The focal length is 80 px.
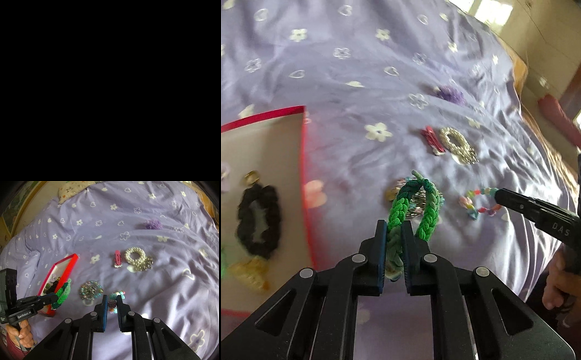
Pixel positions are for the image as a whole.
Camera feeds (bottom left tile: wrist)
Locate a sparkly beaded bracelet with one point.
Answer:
(90, 289)

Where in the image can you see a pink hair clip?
(117, 258)

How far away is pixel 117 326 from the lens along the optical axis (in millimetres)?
115

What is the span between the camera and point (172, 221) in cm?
28.0

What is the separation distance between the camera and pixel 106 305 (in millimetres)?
92

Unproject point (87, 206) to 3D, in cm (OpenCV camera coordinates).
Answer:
(-15.9, -45.7, 40.1)

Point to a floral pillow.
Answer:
[73,189]

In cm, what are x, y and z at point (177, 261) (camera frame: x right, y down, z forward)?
(16.2, -3.4, 15.8)

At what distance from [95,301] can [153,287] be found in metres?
0.128

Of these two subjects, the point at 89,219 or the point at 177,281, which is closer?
the point at 177,281

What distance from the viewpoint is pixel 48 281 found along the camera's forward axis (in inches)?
14.90

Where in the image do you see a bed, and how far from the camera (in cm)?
(170, 291), 11.8 cm

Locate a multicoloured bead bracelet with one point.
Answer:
[113,299]

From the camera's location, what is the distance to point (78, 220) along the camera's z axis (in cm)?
44.8

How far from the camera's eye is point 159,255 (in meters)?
0.188

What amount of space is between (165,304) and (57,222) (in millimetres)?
723

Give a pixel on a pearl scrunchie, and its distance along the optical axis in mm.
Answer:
(135, 256), 223 mm

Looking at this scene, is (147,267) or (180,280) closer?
(180,280)

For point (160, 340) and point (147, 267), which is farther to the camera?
point (147, 267)

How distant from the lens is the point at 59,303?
15.4 centimetres

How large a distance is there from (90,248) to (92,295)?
0.238 m

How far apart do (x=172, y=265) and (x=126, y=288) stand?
0.123 meters

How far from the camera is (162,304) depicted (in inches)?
4.37
